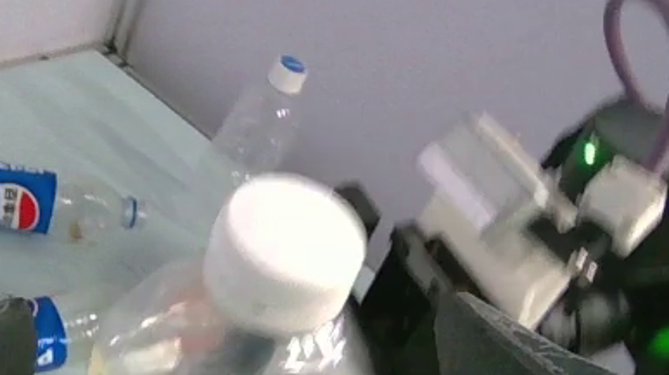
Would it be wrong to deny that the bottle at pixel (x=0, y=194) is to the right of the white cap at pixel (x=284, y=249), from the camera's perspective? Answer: no
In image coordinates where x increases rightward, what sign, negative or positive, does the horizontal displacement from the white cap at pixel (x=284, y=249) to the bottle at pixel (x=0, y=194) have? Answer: negative
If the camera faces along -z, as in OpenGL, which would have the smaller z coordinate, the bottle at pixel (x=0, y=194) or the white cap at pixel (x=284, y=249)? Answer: the bottle
